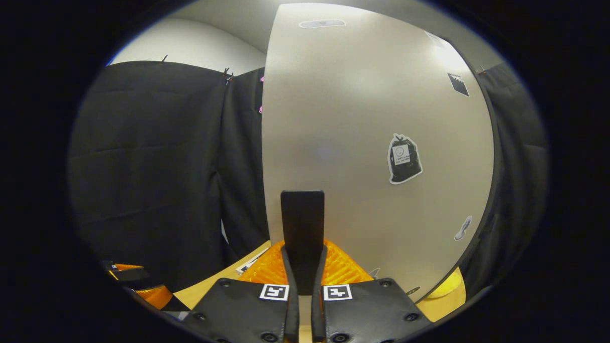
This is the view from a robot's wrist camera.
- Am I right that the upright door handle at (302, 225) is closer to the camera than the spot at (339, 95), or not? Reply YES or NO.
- YES
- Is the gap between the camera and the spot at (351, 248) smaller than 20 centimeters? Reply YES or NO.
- YES
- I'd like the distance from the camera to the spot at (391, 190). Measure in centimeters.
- 14.0 centimeters
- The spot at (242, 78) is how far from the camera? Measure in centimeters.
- 88.2 centimeters
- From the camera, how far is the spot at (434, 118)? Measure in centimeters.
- 12.7 centimeters
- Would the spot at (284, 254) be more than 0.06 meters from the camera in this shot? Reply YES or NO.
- YES
